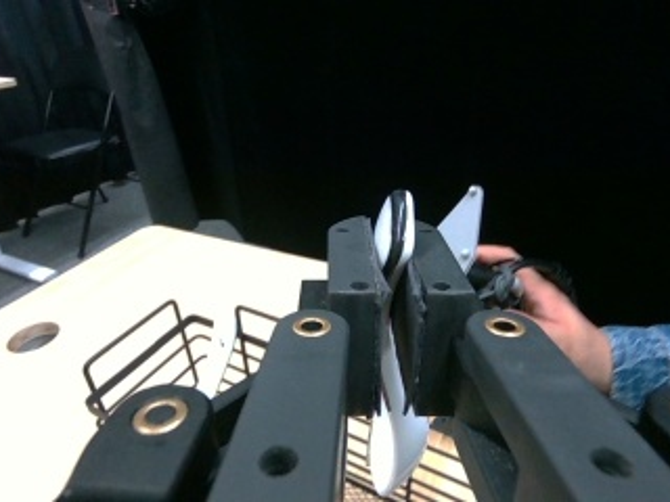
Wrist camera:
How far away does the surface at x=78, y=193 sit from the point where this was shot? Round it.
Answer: around 2.4 m
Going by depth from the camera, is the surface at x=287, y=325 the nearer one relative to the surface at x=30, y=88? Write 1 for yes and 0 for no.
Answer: 1
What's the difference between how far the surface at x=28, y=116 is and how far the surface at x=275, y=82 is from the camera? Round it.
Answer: around 0.9 m
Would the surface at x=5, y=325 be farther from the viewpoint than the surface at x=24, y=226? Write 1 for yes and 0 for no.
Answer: 0
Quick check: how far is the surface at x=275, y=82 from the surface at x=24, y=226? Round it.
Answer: around 1.7 m
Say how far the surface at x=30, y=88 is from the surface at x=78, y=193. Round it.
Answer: around 0.5 m
